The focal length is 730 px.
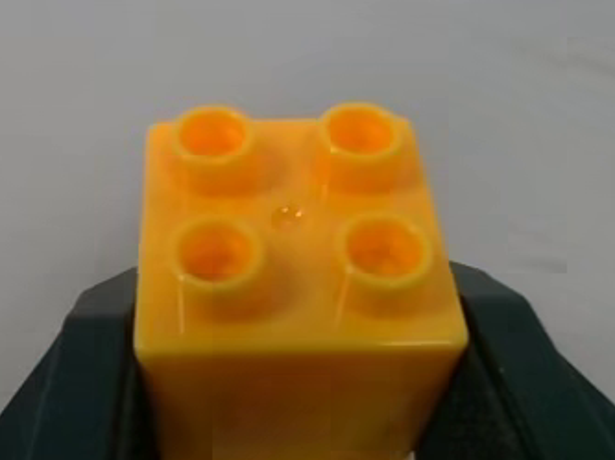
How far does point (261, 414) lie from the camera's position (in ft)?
0.255

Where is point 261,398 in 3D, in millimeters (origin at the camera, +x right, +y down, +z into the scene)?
(-5, 17, 75)

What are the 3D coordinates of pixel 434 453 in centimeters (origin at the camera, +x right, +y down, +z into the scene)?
(1.4, 2.4, 8.1)

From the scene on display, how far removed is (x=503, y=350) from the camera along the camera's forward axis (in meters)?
0.072

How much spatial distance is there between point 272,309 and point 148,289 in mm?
13

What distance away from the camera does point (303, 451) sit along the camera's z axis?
0.084m

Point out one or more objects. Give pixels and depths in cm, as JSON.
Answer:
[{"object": "orange-yellow cube", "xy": [290, 290], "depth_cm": 7.4}]

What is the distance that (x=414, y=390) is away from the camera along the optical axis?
0.253 feet

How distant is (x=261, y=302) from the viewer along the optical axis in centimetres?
7.1

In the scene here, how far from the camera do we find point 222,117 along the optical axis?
84 mm

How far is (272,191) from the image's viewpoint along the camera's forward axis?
8.2 centimetres

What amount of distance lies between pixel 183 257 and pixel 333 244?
1.6 cm

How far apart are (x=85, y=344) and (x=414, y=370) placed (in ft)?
0.107

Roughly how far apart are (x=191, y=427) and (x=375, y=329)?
0.024 metres

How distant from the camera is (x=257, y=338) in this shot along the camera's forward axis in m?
0.069
